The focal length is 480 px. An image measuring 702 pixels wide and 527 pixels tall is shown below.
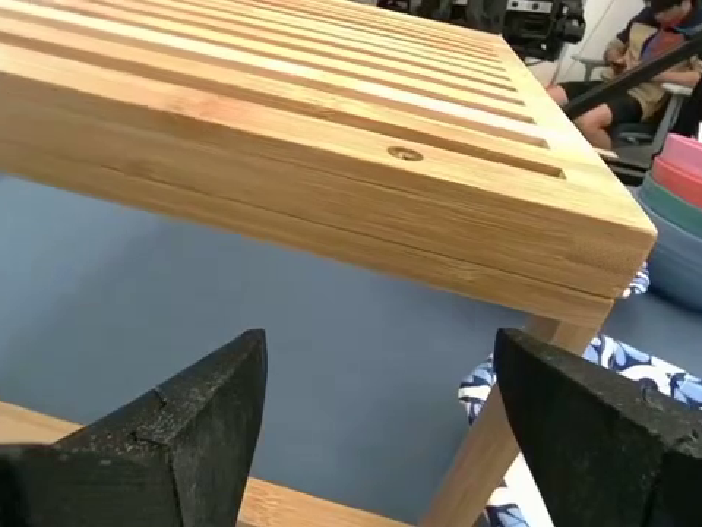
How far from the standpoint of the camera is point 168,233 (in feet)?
1.233

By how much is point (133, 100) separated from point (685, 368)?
0.423 meters

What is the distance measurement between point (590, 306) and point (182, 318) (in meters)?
0.254

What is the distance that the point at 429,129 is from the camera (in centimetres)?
12.4

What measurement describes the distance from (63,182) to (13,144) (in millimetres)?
15

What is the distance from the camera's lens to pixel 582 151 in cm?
13.1

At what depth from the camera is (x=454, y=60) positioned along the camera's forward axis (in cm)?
21.9

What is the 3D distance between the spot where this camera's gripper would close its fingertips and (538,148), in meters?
0.068

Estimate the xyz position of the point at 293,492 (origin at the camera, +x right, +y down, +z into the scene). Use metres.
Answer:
(-0.026, 0.105, 0.214)

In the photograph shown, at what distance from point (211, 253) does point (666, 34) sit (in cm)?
299.0

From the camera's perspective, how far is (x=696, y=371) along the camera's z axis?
0.370 m

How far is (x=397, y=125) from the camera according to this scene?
4.77 inches

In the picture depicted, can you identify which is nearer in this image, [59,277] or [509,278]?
[509,278]

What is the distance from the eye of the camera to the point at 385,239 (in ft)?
0.359

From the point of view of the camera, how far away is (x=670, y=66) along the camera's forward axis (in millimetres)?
607

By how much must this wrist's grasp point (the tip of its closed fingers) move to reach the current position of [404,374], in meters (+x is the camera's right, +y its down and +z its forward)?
(0.026, 0.049, 0.190)

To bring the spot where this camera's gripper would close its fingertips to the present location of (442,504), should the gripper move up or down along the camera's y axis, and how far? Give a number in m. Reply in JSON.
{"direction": "down", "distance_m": 0.059}

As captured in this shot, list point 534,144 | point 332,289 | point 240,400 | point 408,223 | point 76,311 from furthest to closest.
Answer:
point 332,289, point 76,311, point 534,144, point 408,223, point 240,400

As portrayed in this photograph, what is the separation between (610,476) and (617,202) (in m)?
0.060

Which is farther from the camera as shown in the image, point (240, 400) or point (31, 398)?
point (31, 398)

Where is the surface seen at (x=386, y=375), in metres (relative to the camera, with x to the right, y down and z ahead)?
(0.022, 0.070, 0.295)

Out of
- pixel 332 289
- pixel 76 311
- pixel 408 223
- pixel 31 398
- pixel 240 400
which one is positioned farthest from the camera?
pixel 332 289

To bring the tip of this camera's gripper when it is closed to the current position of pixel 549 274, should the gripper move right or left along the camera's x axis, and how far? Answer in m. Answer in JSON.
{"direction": "right", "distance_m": 0.036}

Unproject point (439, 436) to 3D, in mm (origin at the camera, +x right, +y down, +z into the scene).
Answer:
(49, 97, 265)

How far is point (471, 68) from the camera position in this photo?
0.696ft

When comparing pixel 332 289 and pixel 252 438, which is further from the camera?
pixel 332 289
